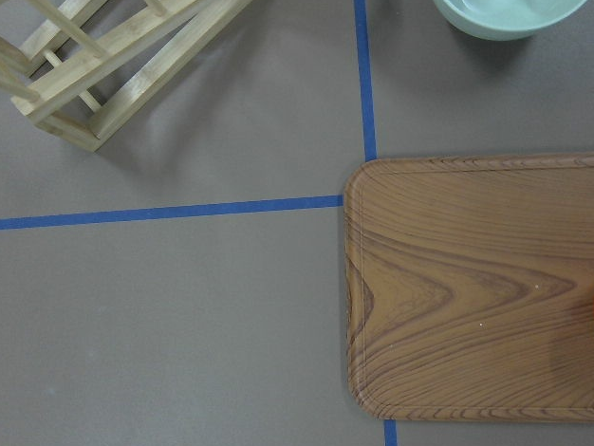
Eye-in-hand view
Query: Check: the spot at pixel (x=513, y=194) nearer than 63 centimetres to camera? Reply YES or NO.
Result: YES
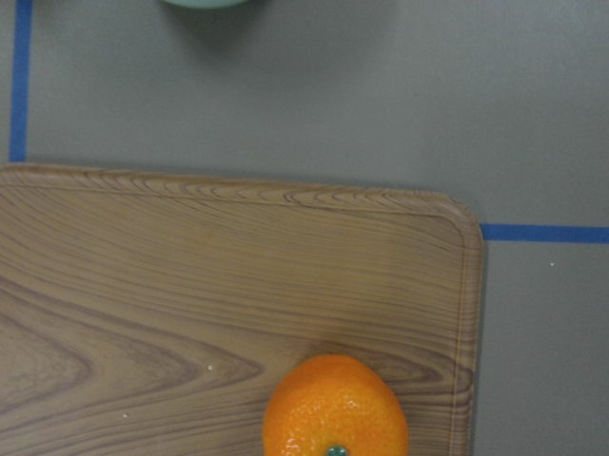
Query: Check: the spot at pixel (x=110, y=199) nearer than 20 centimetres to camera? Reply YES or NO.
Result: NO
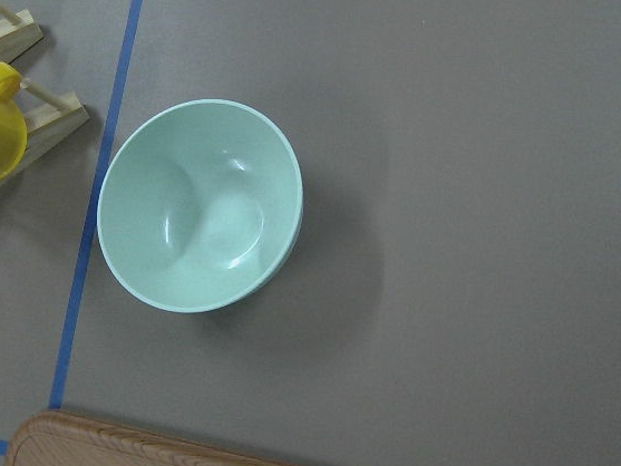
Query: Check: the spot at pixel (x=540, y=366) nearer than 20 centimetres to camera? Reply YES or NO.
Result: NO
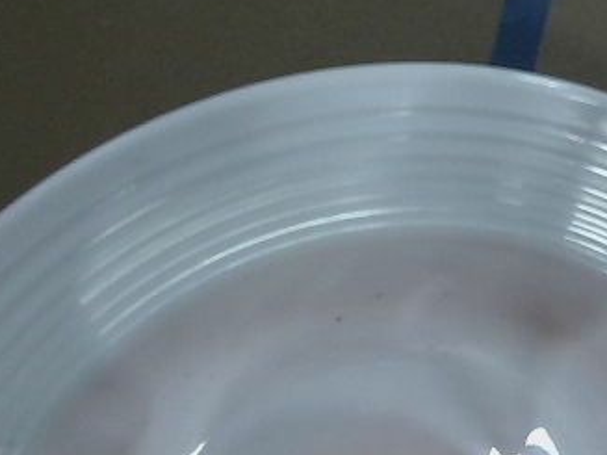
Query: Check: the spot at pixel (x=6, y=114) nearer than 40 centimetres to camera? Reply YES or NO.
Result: YES
